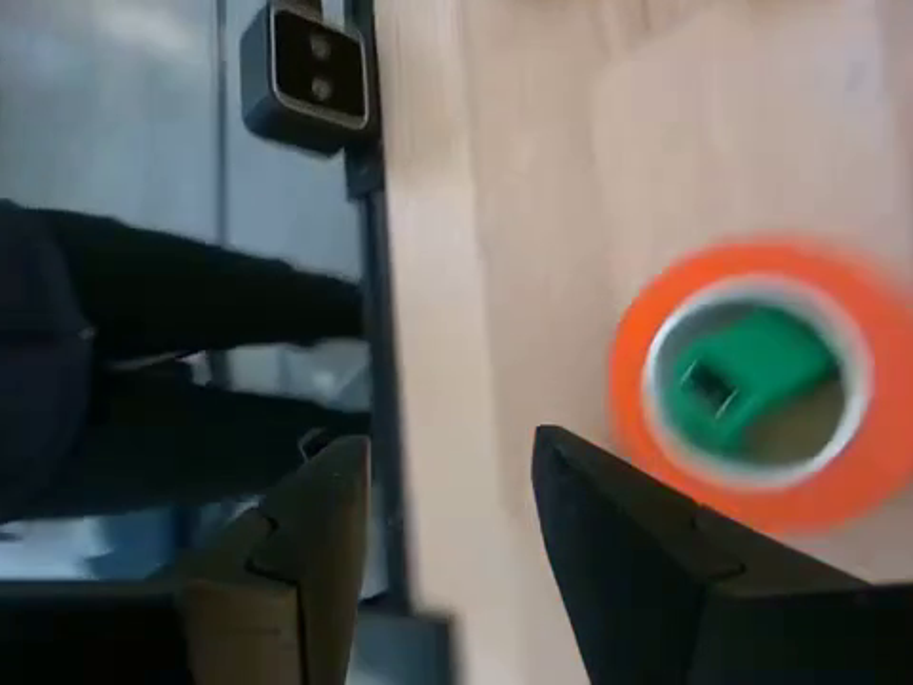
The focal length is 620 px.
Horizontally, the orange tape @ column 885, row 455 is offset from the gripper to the right.
